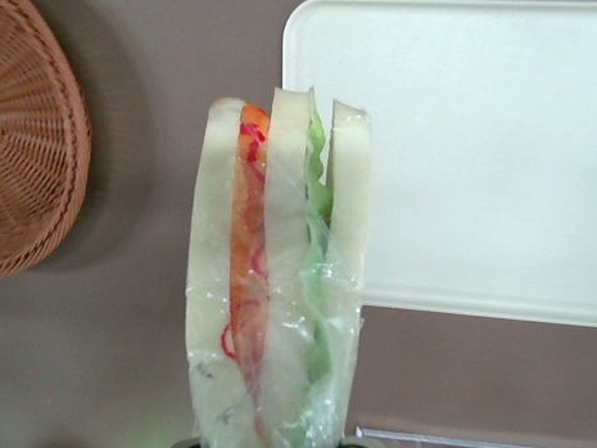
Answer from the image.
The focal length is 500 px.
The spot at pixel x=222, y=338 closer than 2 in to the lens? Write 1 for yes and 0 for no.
0
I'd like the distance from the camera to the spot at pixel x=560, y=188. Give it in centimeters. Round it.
42 cm
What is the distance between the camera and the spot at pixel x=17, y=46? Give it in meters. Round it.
0.46 m
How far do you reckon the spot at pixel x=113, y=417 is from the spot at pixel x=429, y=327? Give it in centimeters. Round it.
39 cm
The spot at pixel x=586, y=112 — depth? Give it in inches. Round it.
16 in
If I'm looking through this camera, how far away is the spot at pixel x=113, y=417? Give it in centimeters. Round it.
60 cm
